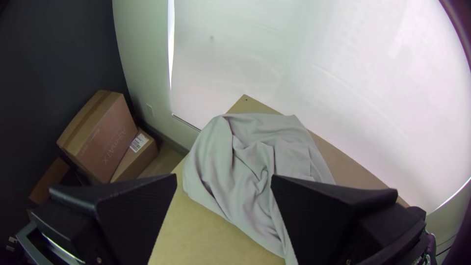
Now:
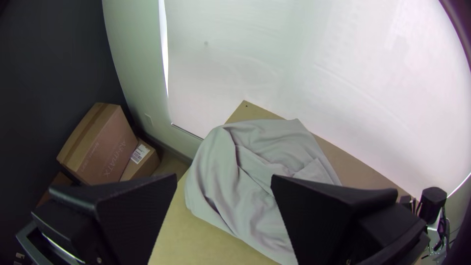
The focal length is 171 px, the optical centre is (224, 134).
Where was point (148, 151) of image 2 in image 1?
[147, 140]
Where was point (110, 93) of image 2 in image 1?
[113, 81]
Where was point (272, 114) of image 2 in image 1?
[270, 108]
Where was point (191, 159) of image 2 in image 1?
[188, 149]
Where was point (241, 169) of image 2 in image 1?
[236, 157]
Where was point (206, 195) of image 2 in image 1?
[202, 179]
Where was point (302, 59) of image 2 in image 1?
[302, 58]
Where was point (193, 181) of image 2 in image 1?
[191, 165]
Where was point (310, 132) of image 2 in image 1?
[306, 128]
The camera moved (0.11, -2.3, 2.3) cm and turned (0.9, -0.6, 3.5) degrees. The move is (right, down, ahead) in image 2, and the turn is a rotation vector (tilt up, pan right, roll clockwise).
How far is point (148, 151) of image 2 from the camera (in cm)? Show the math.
In image 1: (147, 140)
Lens distortion: too large to triangulate
Depth ≈ 119.9 cm
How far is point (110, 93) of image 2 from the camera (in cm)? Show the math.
In image 1: (113, 81)
Lens distortion: too large to triangulate
Depth ≈ 104.0 cm
